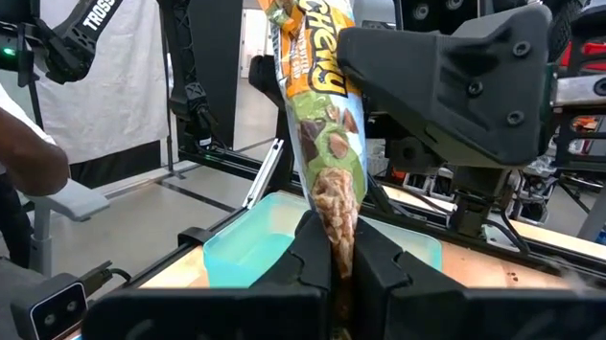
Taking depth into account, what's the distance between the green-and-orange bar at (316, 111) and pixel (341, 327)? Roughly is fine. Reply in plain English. The straight-line distance between the green-and-orange bar at (316, 111) and pixel (341, 327) is 6 centimetres.
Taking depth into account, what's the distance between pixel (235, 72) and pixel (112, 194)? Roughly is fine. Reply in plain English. The straight-line distance between pixel (235, 72) and pixel (112, 194) is 159 centimetres.
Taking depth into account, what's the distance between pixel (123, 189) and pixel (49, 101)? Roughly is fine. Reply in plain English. The straight-line distance between pixel (123, 189) and pixel (49, 101) is 76 centimetres.
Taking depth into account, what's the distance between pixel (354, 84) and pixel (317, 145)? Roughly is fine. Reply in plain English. The straight-line distance between pixel (354, 84) and pixel (317, 145) is 3 centimetres.
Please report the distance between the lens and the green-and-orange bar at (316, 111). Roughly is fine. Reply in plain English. The z-distance from the camera to the green-and-orange bar at (316, 111) is 10 centimetres.
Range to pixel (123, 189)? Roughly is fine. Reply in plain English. The range from the camera to pixel (123, 189) is 226 centimetres.
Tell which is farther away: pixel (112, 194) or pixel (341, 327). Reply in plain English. Of pixel (112, 194) and pixel (341, 327), the one farther from the camera is pixel (112, 194).
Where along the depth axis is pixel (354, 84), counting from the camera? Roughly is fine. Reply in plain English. Pixel (354, 84) appears at a camera distance of 11 centimetres.
